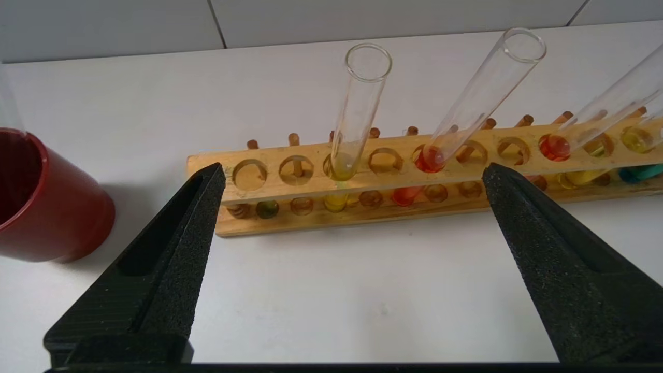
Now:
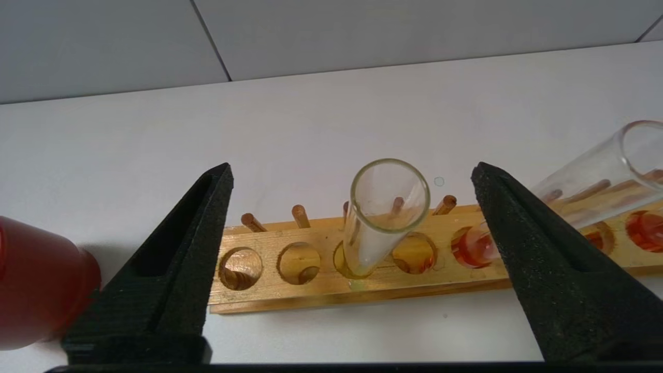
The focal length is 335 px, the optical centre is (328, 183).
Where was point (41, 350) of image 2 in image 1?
[61, 269]
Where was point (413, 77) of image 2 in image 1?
[385, 49]
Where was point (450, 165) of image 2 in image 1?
[416, 120]
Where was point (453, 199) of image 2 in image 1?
[415, 129]
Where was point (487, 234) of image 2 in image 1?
[437, 148]
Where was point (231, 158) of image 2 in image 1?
[229, 113]
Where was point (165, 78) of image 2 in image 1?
[168, 43]
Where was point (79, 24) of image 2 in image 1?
out of view
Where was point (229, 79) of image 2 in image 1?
[224, 46]
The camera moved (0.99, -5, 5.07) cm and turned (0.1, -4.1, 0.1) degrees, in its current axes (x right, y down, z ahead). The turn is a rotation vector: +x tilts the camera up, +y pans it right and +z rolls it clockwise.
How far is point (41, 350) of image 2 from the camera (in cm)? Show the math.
In image 1: (61, 269)
Lens distortion: small
Corrected for the turn = (61, 269) rotated by (-0.1, 4.1, -0.1) degrees = (98, 266)
Shift in y = 266 - 350 = -84 px
Pixels from centre = 266 - 183 = 83 px
Depth = (focal length · move down - pixels from centre · move ahead) / shift = (335 · (-5) - 83 · 5.07) / (-84) = (-1675 - 420.81) / (-84) = -2095.81 / (-84) = 25.0 cm
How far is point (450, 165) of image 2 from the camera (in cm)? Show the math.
In image 1: (416, 120)
Lens distortion: small
Corrected for the turn = (416, 120) rotated by (-0.1, 4.1, -0.1) degrees = (442, 119)
Shift in y = 119 - 165 = -46 px
Pixels from centre = 119 - 183 = -64 px
Depth = (focal length · move down - pixels from centre · move ahead) / shift = (335 · (-5) - (-64) · 5.07) / (-46) = (-1675 - (-324.48)) / (-46) = -1350.52 / (-46) = 29.4 cm
